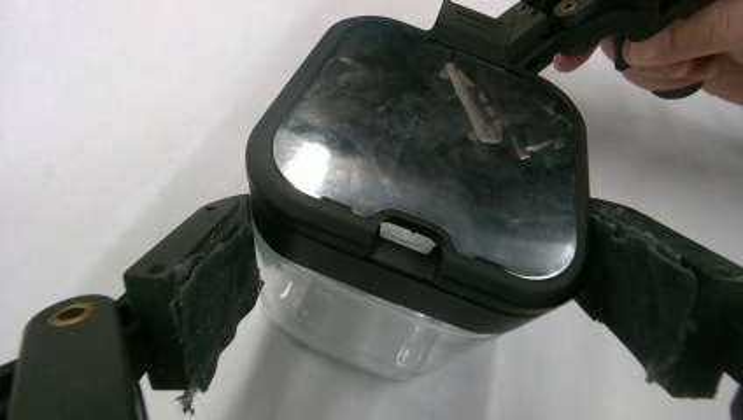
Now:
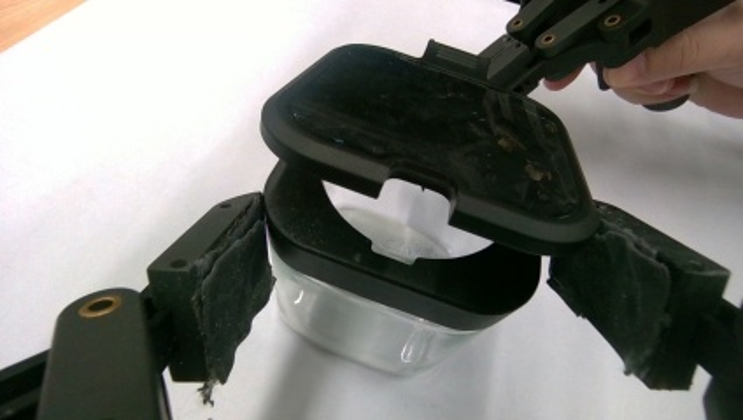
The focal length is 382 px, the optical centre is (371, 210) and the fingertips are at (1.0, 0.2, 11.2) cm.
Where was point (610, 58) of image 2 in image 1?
[636, 29]
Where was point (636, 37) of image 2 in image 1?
[666, 6]
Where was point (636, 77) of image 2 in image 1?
[660, 55]
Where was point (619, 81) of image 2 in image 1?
[641, 58]
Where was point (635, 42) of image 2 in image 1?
[664, 12]
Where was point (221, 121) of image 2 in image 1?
[214, 103]
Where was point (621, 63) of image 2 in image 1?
[647, 36]
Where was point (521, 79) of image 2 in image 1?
[539, 51]
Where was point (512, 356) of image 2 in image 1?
[518, 359]
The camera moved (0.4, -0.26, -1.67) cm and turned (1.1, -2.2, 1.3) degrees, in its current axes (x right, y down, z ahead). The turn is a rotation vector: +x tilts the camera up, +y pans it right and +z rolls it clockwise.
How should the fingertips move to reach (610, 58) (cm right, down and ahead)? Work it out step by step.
Match in image 1: (636, 29)
Lens distortion: small
With the camera's turn undone = (636, 29) rotated by (-1.1, 2.2, -1.3) degrees = (652, 27)
Parallax in x = 652 - 610 = 42 px
Pixels from centre = 652 - 371 = 281 px
Depth = (focal length * move right - pixels from centre * move ahead) / parallax = (382 * 0.4 - 281 * (-1.67)) / 42 = (152.8 - (-469.27)) / 42 = 622.07 / 42 = 14.8 cm
Right of the camera ~ 9.4 cm
Down from the camera ~ -6.0 cm
Offset = (right, down, depth) - fingertips = (9.4, -6.0, 14.8) - (1.0, 0.2, 11.2) = (8.4, -6.2, 3.6) cm
Is that point where the fingertips would close? no
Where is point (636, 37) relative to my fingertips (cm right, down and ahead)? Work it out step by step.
Match in image 1: (666, 6)
Lens distortion: small
With the camera's turn undone = (666, 6) rotated by (-1.1, 2.2, -1.3) degrees = (682, 2)
Parallax in x = 682 - 636 = 46 px
Pixels from centre = 682 - 371 = 311 px
Depth = (focal length * move right - pixels from centre * move ahead) / parallax = (382 * 0.4 - 311 * (-1.67)) / 46 = (152.8 - (-519.37)) / 46 = 672.17 / 46 = 14.6 cm
Right of the camera ~ 10.3 cm
Down from the camera ~ -6.7 cm
Offset = (right, down, depth) - fingertips = (10.3, -6.7, 14.6) - (1.0, 0.2, 11.2) = (9.3, -6.9, 3.4) cm
Is that point where the fingertips would close? no
